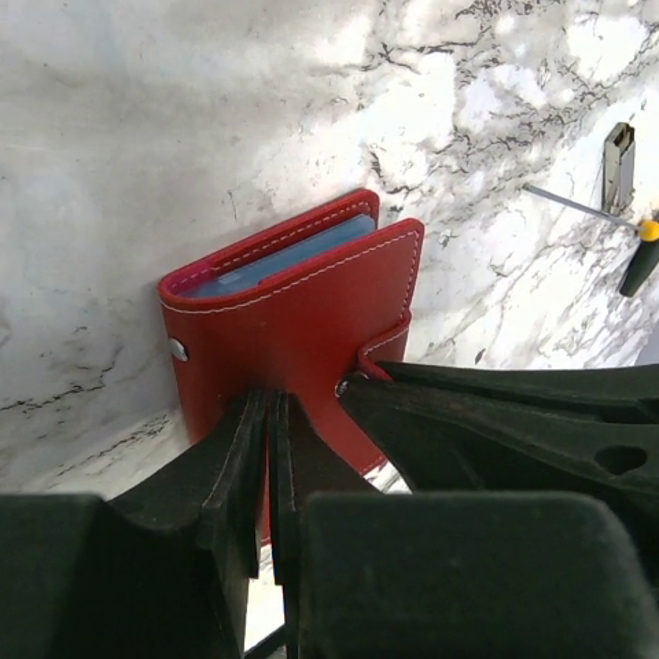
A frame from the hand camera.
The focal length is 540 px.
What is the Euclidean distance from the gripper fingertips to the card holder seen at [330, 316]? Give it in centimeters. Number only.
3.0

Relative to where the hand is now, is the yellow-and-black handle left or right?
right

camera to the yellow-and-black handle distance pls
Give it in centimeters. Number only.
39.0

